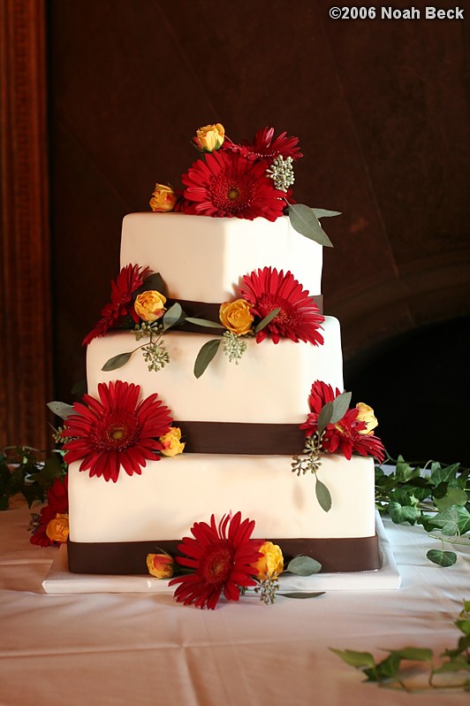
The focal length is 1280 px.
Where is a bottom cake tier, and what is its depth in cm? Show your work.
Position in the image: (219, 494)
Endpoints: (71, 515), (373, 504)
Span in pixels = sqrt((373 - 71)^2 + (515 - 504)^2) = 302 px
Actual span: about 30.3 cm
Depth = focal length * actual span / span in pixels = 1280 * 30.3 / 302 = 128.4 cm
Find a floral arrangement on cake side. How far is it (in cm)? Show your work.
Position in the image: (235, 316)
Endpoints: (95, 325), (318, 312)
Span in pixels = sqrt((318 - 95)^2 + (325 - 312)^2) = 223 px
Actual span: about 22.6 cm
Depth = focal length * actual span / span in pixels = 1280 * 22.6 / 223 = 129.7 cm
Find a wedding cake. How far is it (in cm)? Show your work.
Position in the image: (222, 379)
Endpoints: (176, 549), (222, 128)
Span in pixels = sqrt((222 - 176)^2 + (549 - 128)^2) = 424 px
Actual span: about 42.8 cm
Depth = focal length * actual span / span in pixels = 1280 * 42.8 / 424 = 129.2 cm
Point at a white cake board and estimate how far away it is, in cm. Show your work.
Position in the image: (286, 581)
Endpoints: (42, 581), (397, 573)
Span in pixels = sqrt((397 - 42)^2 + (581 - 573)^2) = 355 px
Actual span: about 35.1 cm
Depth = focal length * actual span / span in pixels = 1280 * 35.1 / 355 = 126.6 cm
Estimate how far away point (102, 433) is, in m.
1.283
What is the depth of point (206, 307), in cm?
131.0
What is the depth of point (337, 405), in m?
1.279
